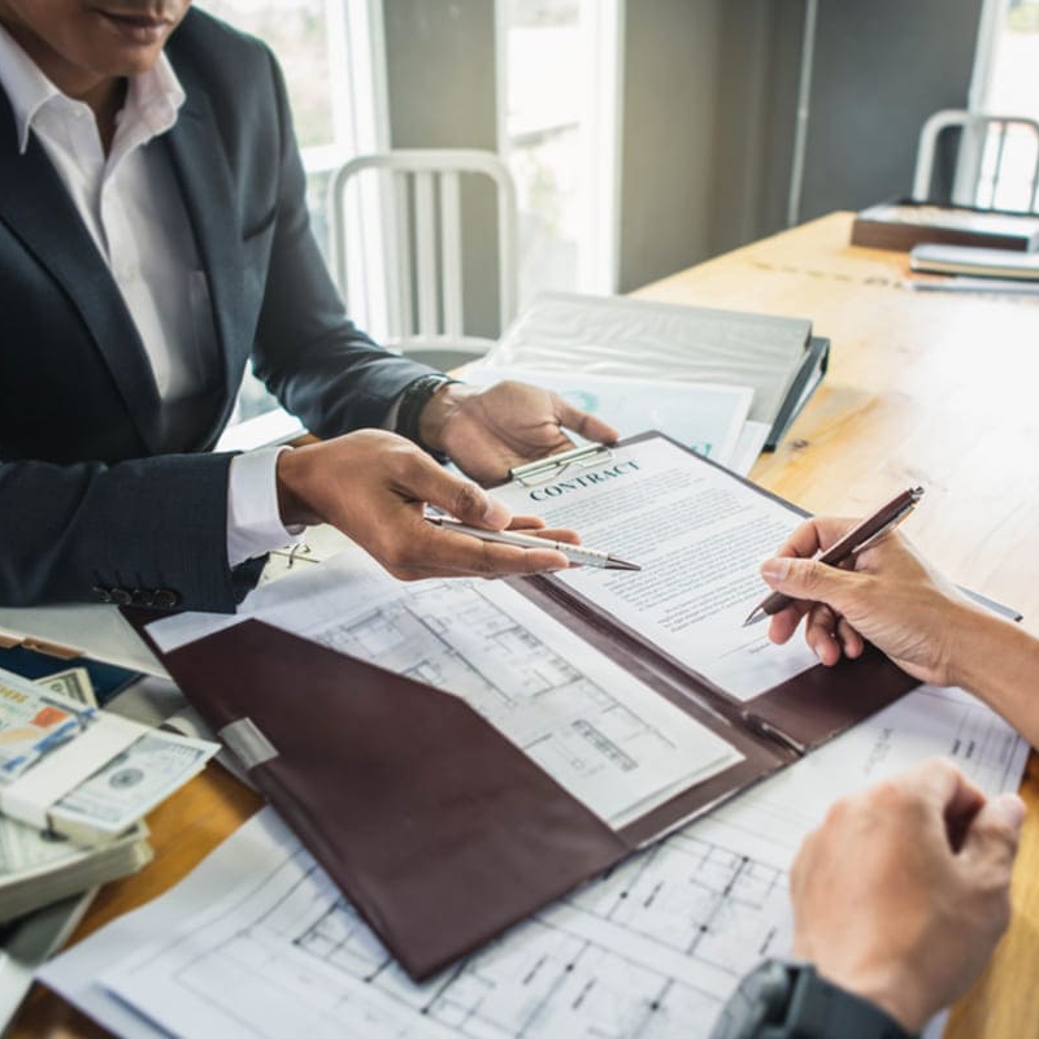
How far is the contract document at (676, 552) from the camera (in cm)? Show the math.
Edge pixels: (533, 476), (816, 664)
Actual span ≈ 30.4 cm
Span in pixels = √((816 − 533)² + (664 − 476)²) = 340 px
Focal length ≈ 1040 px
Distance from the camera = focal length × actual span ÷ span in pixels = 1040 × 30.4 ÷ 340 = 93.0 cm
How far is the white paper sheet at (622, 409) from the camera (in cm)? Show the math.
Edge pixels: (465, 377), (748, 413)
Actual span ≈ 34.6 cm
Span in pixels = √((748 − 465)² + (413 − 377)²) = 285 px
Distance from the camera = focal length × actual span ÷ span in pixels = 1040 × 34.6 ÷ 285 = 126.3 cm
